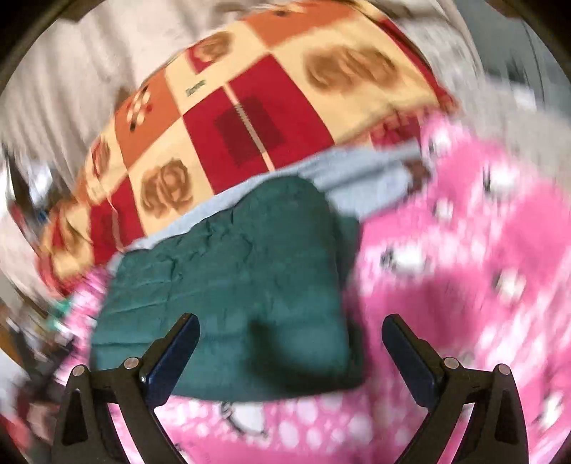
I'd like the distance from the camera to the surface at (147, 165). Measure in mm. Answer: Around 485 mm.
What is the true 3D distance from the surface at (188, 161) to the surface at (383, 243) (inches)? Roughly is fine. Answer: Around 18 in.
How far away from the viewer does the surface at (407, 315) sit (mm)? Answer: Around 164 mm.
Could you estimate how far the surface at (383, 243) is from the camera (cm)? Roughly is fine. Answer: Around 24 cm.
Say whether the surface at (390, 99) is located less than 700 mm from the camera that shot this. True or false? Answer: True.
